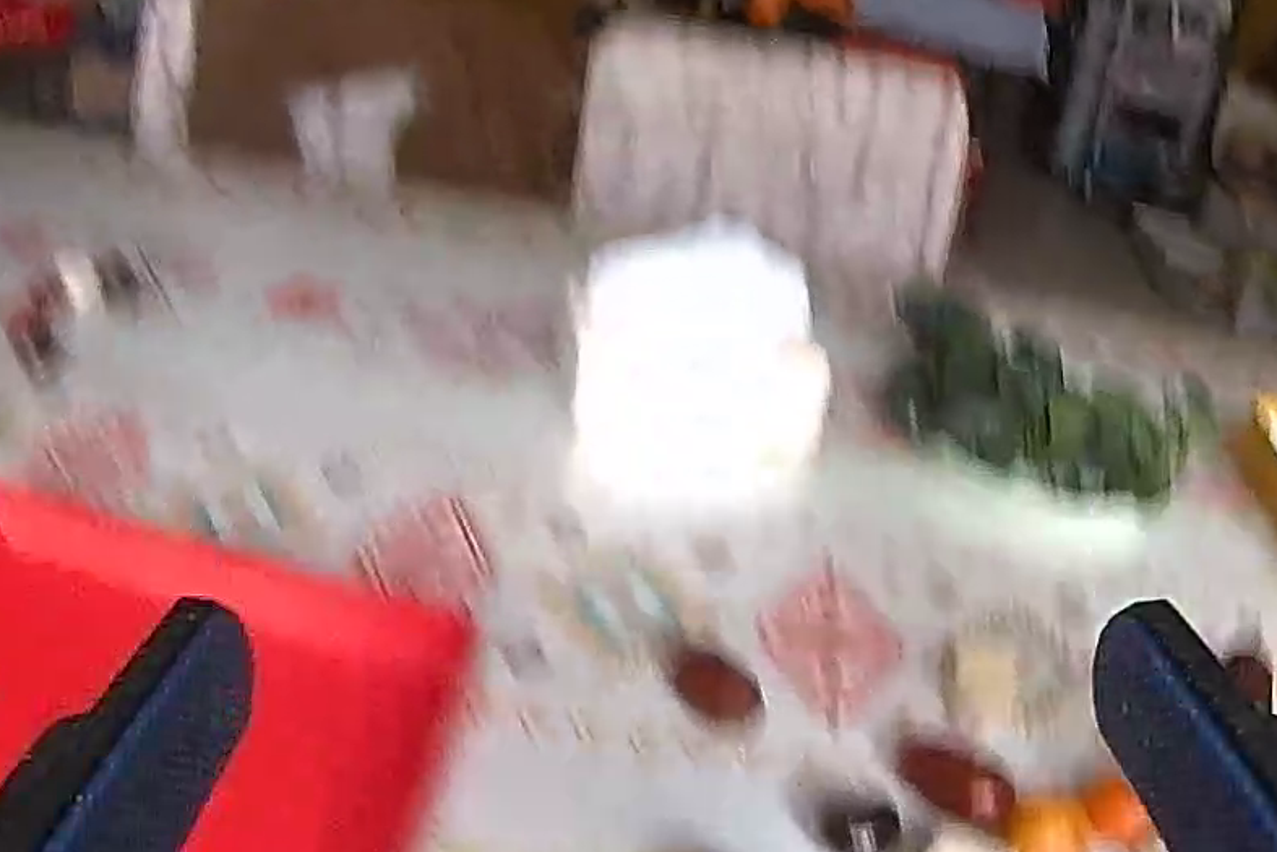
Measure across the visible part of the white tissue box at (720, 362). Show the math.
Real size ≈ 13.9 cm
Opposite edges: (578, 362), (826, 362)
Apparent size = 826 − 578 = 248 px
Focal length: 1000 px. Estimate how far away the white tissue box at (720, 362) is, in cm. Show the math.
Depth = focal length × real size ÷ apparent size = 1000 × 13.9 ÷ 248 = 56.0 cm
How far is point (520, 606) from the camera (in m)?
0.426
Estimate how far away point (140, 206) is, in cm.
73.6
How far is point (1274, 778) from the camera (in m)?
0.070
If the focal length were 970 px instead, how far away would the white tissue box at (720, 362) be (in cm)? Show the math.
Depth = focal length × real size ÷ apparent size = 970 × 13.9 ÷ 248 = 54.4 cm
